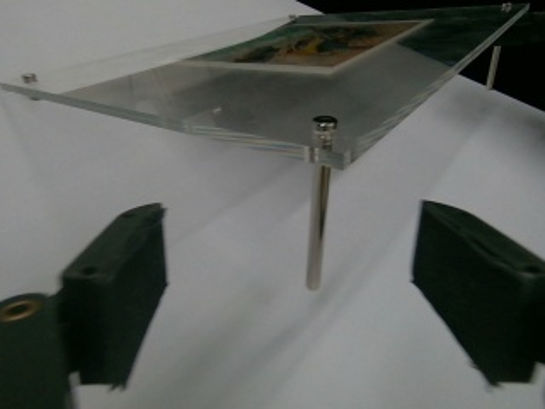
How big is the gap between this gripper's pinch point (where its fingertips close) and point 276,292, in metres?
0.07

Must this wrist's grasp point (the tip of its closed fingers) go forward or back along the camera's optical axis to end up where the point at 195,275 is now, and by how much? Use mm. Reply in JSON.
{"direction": "forward", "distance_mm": 52}

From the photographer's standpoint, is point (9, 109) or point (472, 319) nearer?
point (472, 319)

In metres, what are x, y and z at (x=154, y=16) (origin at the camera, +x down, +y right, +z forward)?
(-0.203, -0.128, 0.389)

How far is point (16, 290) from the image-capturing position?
5.56 inches

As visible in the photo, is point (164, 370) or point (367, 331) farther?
point (367, 331)

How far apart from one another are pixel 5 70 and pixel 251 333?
0.26 meters

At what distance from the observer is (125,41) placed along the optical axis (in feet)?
1.08

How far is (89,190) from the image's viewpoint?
7.44 inches

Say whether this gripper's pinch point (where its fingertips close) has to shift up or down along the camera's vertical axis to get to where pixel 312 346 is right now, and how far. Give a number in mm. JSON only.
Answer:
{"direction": "down", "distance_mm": 52}

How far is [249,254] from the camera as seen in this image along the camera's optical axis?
0.592ft

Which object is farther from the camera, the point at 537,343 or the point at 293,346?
the point at 293,346

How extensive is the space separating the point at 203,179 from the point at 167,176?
0.02 m

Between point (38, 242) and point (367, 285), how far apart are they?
154 millimetres

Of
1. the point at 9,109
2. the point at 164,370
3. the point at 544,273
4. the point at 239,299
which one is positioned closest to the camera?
the point at 544,273

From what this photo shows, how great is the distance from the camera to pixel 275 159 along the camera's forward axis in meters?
0.24

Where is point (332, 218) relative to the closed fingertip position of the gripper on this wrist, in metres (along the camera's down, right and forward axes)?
(0.002, 0.030, 0.099)

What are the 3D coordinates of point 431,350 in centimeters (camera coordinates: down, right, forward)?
(6.3, 6.9, 16.3)

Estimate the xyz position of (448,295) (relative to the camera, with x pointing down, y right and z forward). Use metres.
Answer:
(0.021, 0.040, 0.086)

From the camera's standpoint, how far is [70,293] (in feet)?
0.20

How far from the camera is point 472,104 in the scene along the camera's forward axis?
1.251 feet

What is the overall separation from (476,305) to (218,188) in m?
0.15

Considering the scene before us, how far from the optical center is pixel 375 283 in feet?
0.60

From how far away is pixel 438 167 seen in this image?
10.91 inches

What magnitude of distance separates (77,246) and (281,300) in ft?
0.32

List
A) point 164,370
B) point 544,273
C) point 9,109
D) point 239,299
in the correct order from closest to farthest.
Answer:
point 544,273 → point 164,370 → point 239,299 → point 9,109

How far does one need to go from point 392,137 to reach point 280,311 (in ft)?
0.63
